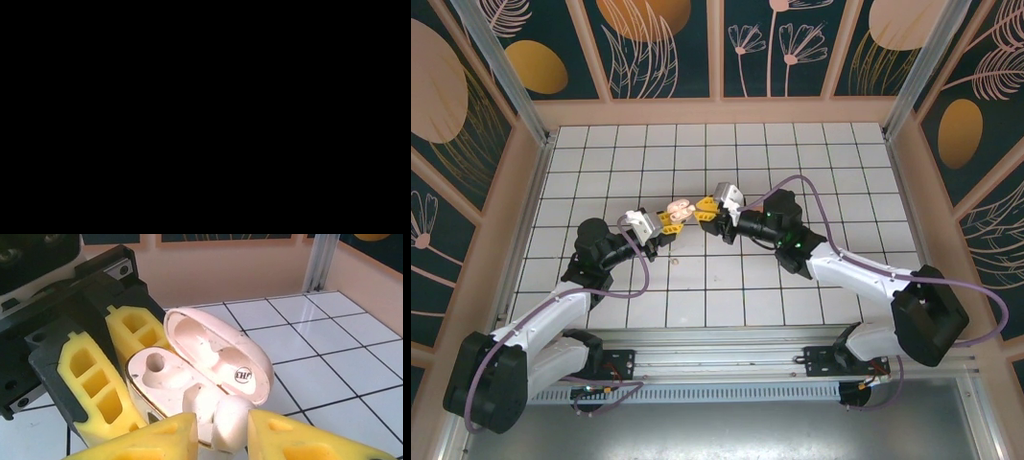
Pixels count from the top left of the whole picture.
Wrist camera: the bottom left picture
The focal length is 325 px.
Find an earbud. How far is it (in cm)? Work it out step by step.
Location: (229, 423)
Edge pixels: (225, 452), (236, 397)
Apparent size = sqrt((236 - 225)**2 + (452 - 397)**2) = 56 px
Real size ~ 1.8 cm
Depth = focal length * real size / apparent size = 325 * 1.8 / 56 = 10.4 cm
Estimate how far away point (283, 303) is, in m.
0.709
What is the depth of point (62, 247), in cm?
13.5
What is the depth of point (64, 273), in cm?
17.0
